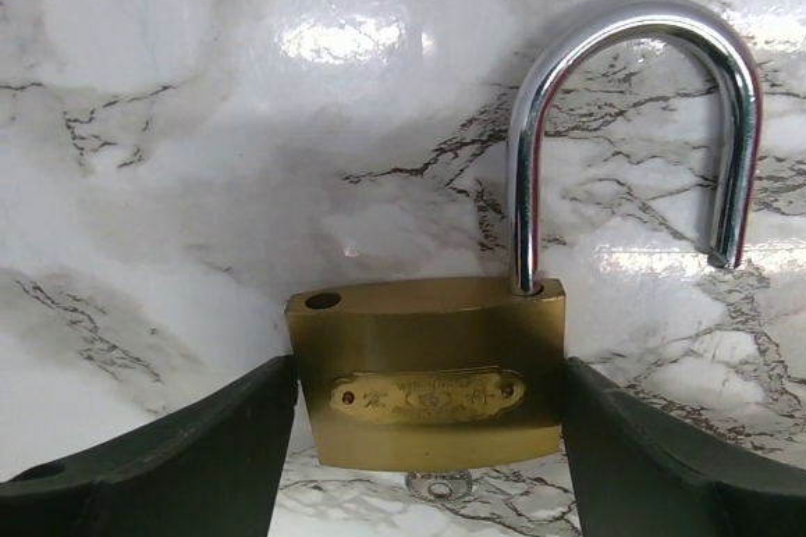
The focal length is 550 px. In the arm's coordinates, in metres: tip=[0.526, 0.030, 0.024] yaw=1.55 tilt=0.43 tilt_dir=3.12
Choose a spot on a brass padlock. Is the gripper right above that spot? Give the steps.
Brass padlock: at (432, 374)
Where the gripper would land: (425, 366)
Offset right in the image ≈ 0.003 m
Offset up in the image ≈ 0.007 m
Image right, in the arm's axes = (cos(yaw), sin(yaw)) = (cos(1.55), sin(1.55)) = (0.021, 1.000)
Image up, in the arm's axes = (-sin(yaw), cos(yaw)) = (-1.000, 0.021)
Move = offset right × image right + offset up × image up = 0.003 × (0.021, 1.000) + 0.007 × (-1.000, 0.021) = (-0.007, 0.003) m
Target = tip + move = (0.526, 0.030) + (-0.007, 0.003) = (0.519, 0.033) m
Distance to move = √((-0.007)² + 0.003²) = 0.008 m
Lined up (within 0.02 m)? 0.008 < 0.02, so yes
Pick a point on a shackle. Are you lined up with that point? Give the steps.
Shackle: at (682, 22)
Where the gripper would land: (425, 366)
Offset right in the image ≈ 0.053 m
Offset up in the image ≈ 0.084 m
Image right, in the arm's axes = (cos(yaw), sin(yaw)) = (cos(1.55), sin(1.55)) = (0.021, 1.000)
Image up, in the arm's axes = (-sin(yaw), cos(yaw)) = (-1.000, 0.021)
Move = offset right × image right + offset up × image up = 0.053 × (0.021, 1.000) + 0.084 × (-1.000, 0.021) = (-0.083, 0.055) m
Target = tip + move = (0.526, 0.030) + (-0.083, 0.055) = (0.443, 0.085) m
Distance to move = √((-0.083)² + 0.055²) = 0.100 m
Lined up (within 0.02 m)? 0.100 ≥ 0.02, so no
